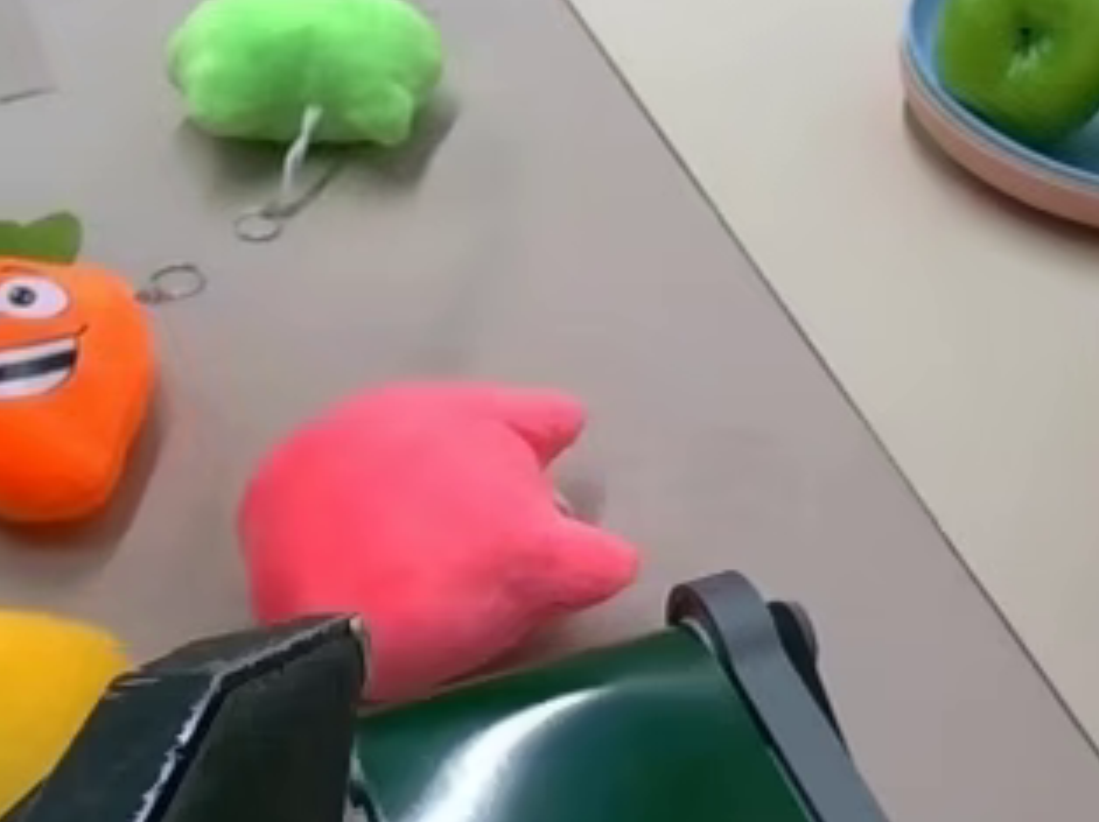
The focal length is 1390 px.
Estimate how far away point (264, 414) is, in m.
0.423
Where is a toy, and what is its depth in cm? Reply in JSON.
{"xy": [407, 512], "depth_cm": 34.5}
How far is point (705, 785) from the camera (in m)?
0.283
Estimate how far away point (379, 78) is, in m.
0.500
